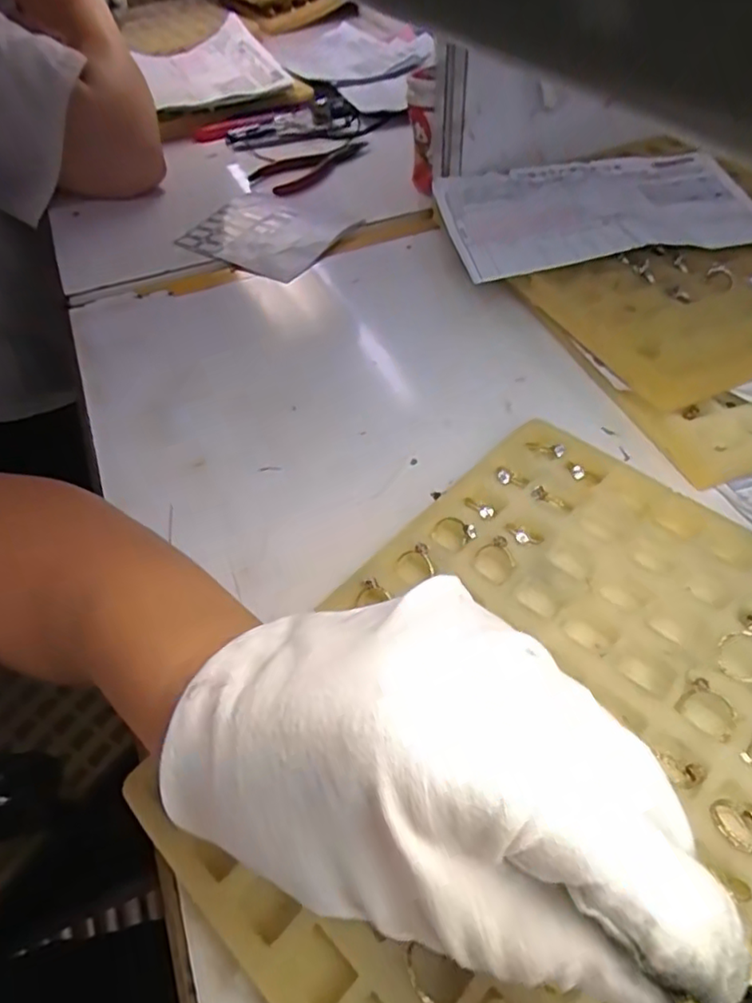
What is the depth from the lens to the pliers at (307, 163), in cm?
58.6
